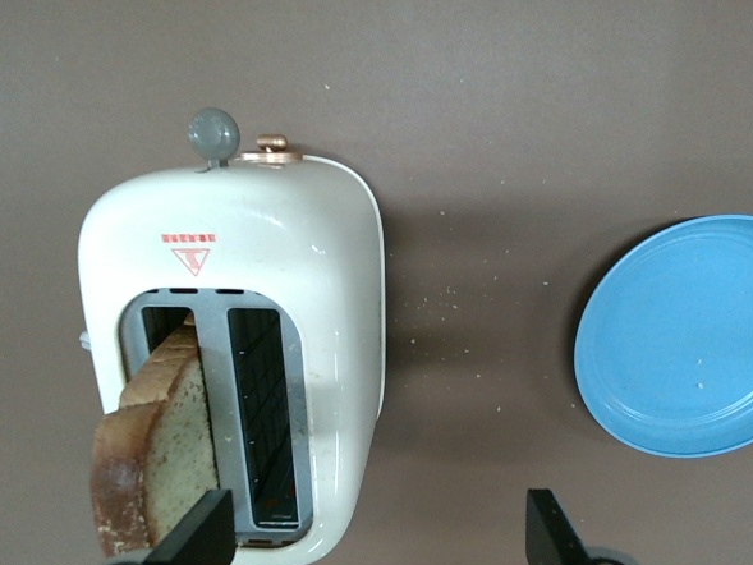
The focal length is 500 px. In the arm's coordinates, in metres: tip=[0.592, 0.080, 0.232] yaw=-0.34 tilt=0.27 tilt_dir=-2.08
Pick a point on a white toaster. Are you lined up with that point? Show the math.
White toaster: at (275, 301)
Going straight down, the gripper lands at: (413, 285)
Gap right in the picture ≈ -0.056 m
Gap up in the picture ≈ 0.043 m (measured parallel to the ground, though from here the point appears below the landing spot)
Picture right, in the arm's axes = (cos(yaw), sin(yaw)) = (cos(-0.34), sin(-0.34)) = (0.943, -0.333)
Picture up, in the arm's axes = (-sin(yaw), cos(yaw)) = (0.333, 0.943)
Move = gap right × picture right + gap up × picture up = -0.056 × (0.943, -0.333) + 0.043 × (0.333, 0.943) = (-0.038, 0.059) m
Target = tip + move = (0.592, 0.080) + (-0.038, 0.059) = (0.554, 0.139) m
Length of the move = √((-0.038)² + 0.059²) = 0.070 m
Lined up (within 0.02 m)? 0.070 ≥ 0.02, so no
